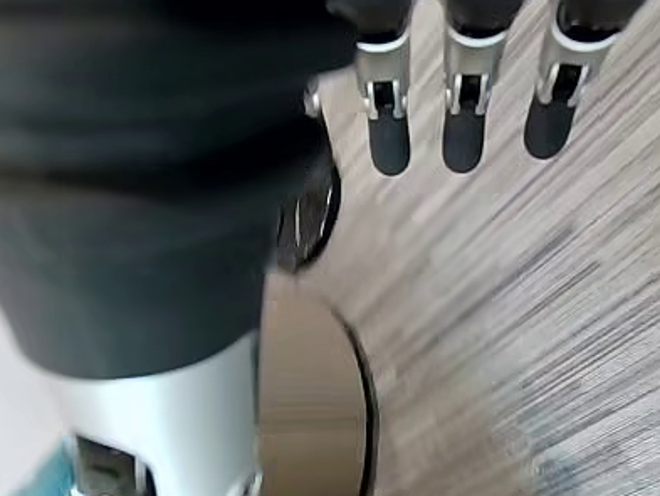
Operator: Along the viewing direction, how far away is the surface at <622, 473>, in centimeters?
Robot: 61 centimeters
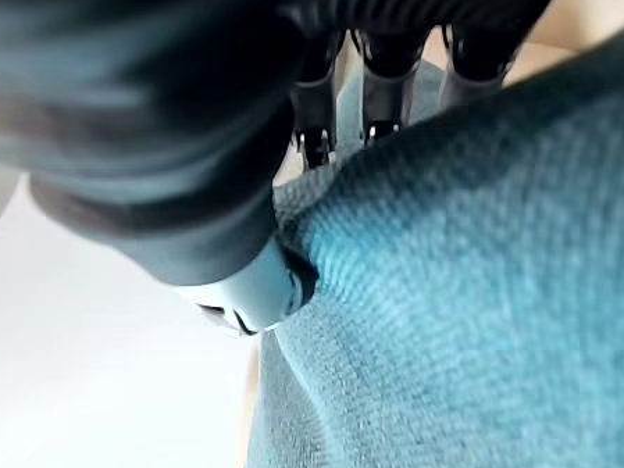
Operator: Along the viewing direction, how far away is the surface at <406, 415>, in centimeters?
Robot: 11 centimeters
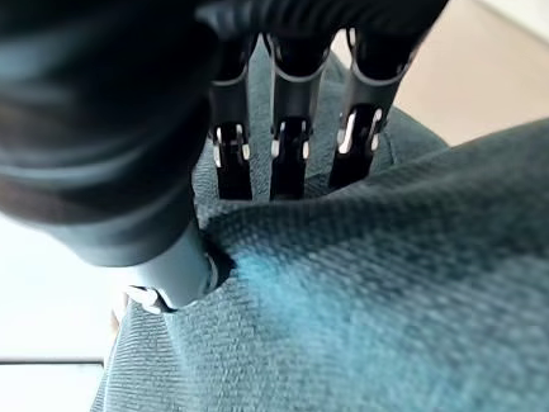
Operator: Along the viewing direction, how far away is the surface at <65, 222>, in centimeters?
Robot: 6 centimeters
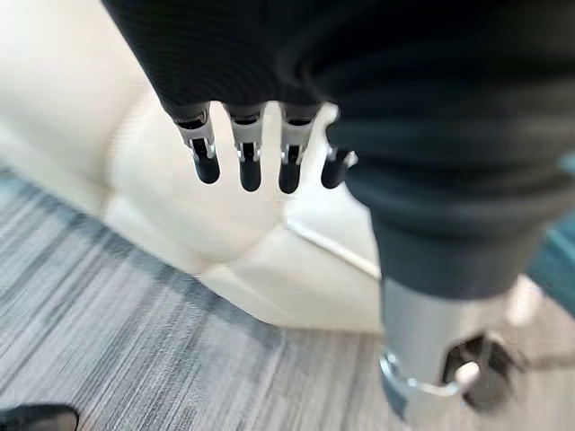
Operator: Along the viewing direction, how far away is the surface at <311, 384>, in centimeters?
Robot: 69 centimeters
